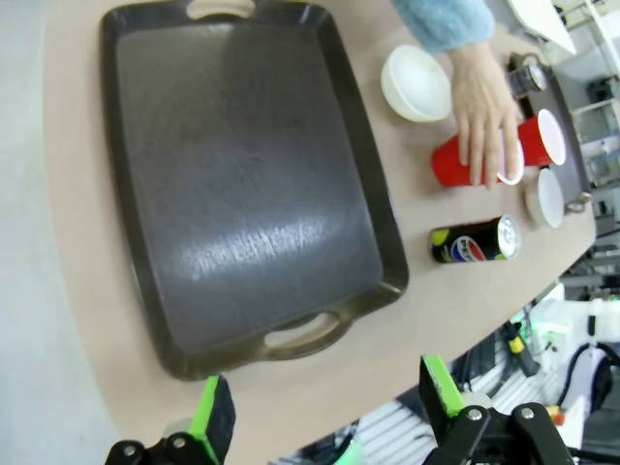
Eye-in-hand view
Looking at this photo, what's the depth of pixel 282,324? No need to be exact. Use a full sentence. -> The camera sees pixel 282,324 at a depth of 0.37 metres.
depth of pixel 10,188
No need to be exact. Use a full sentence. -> The distance between the lens and pixel 10,188 is 0.25 metres.
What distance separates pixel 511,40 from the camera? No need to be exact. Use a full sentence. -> The camera depth at pixel 511,40 is 0.68 metres.
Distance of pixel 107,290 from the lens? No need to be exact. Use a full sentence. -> Along the camera's viewing axis, pixel 107,290 is 0.29 metres out.
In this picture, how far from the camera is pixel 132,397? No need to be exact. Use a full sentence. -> The camera depth at pixel 132,397 is 0.29 metres.
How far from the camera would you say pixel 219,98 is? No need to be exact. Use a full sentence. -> The picture puts pixel 219,98 at a depth of 0.35 metres.
